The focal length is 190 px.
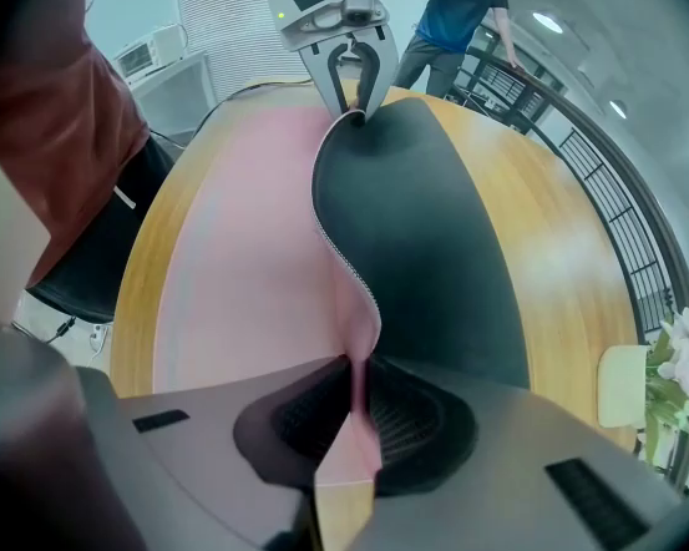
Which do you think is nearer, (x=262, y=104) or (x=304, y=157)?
(x=304, y=157)

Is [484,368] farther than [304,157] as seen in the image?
No

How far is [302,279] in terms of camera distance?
0.453 feet

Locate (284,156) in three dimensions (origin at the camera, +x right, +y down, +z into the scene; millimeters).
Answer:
(-67, -128, 178)

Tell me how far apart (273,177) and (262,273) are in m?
0.10

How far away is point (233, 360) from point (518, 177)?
464 millimetres

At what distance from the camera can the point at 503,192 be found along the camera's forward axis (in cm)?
20.1

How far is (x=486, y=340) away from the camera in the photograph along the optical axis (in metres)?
0.12

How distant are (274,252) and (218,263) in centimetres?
4.7

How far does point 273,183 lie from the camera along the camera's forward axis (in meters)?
0.16

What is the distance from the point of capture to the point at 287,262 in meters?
0.14

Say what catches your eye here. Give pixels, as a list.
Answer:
- flower pot [636, 395]

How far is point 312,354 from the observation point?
125 millimetres

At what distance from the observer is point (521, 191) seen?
8.37 inches

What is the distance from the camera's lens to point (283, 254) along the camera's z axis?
0.14m

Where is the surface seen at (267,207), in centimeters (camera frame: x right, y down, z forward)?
(-6.9, -5.9, 15.5)

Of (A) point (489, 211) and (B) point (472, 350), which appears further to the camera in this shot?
(A) point (489, 211)

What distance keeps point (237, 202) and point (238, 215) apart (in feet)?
0.05
